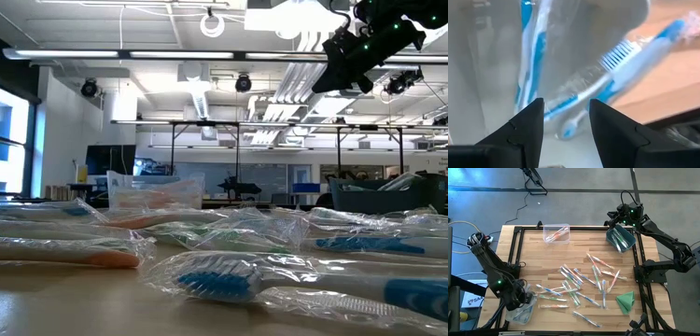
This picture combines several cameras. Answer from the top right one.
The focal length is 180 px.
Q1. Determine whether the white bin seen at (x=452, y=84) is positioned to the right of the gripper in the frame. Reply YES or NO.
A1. NO

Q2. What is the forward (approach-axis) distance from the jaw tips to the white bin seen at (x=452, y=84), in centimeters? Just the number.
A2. 3.2

